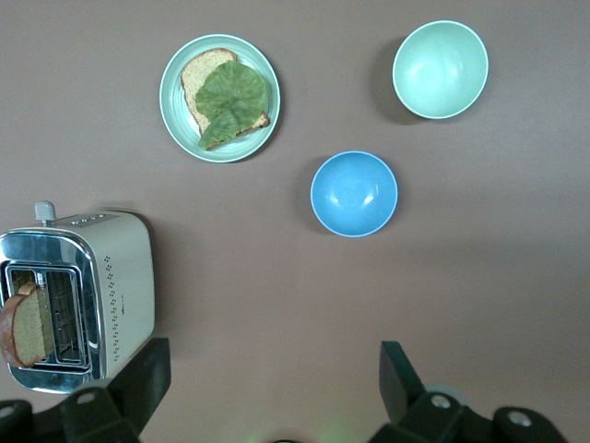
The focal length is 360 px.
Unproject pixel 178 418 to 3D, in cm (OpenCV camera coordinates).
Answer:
(-24.5, 39.6, 72.8)

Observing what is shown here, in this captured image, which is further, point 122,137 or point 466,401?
point 466,401

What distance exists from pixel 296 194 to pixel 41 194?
0.472 meters

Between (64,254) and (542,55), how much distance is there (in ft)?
2.494

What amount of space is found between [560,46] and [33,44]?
0.853m

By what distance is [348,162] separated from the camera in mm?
576

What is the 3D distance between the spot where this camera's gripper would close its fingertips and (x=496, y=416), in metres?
0.093

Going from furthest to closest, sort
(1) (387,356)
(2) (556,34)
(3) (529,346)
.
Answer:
(3) (529,346) > (2) (556,34) > (1) (387,356)

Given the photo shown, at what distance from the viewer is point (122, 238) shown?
0.560 metres

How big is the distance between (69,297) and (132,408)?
49.9cm

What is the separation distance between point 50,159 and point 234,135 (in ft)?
1.164

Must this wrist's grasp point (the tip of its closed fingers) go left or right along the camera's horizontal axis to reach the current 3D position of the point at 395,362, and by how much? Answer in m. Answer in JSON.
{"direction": "right", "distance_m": 0.046}

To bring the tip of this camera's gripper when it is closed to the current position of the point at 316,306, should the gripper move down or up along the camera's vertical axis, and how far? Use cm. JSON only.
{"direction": "down", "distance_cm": 8.7}

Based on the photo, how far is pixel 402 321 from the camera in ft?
2.128

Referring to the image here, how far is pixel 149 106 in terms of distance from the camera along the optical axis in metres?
0.609

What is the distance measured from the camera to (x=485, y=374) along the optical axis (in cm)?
65.5

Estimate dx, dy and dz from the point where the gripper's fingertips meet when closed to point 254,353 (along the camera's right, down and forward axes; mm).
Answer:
(-72, 183, 521)

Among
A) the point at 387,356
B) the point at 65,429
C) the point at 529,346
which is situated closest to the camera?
the point at 65,429

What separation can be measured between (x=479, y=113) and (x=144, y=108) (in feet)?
1.831

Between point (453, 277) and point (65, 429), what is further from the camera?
point (453, 277)

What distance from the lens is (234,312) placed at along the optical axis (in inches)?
26.46

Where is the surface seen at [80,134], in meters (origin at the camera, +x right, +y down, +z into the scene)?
(-0.385, -0.161, 0.627)

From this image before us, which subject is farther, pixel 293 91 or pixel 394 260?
pixel 394 260

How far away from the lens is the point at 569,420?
66.0 centimetres

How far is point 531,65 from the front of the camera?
551mm

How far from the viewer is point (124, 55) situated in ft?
1.951

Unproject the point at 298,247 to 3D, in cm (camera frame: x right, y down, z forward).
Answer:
(0.0, 4.0, 63.8)
